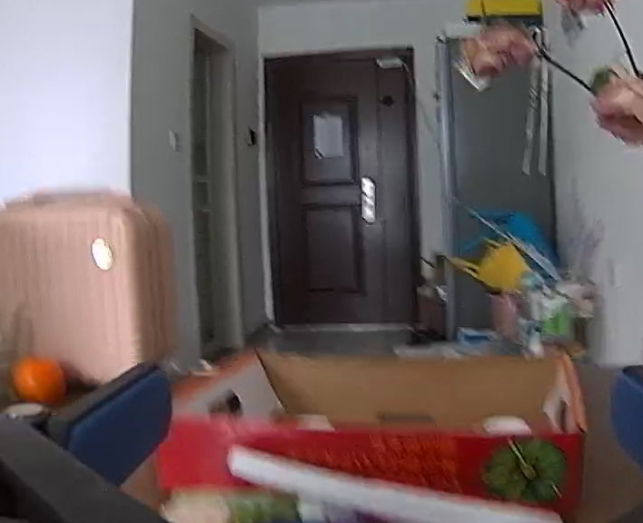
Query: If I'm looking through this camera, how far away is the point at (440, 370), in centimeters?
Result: 66.2 centimeters
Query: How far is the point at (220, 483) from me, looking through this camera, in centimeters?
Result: 49.5 centimeters
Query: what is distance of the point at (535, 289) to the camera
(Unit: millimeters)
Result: 2248 millimeters
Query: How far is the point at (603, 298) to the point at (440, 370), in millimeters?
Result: 1709 millimeters
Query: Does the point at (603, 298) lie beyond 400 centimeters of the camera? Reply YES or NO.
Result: NO
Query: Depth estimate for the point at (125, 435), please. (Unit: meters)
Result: 0.114 meters
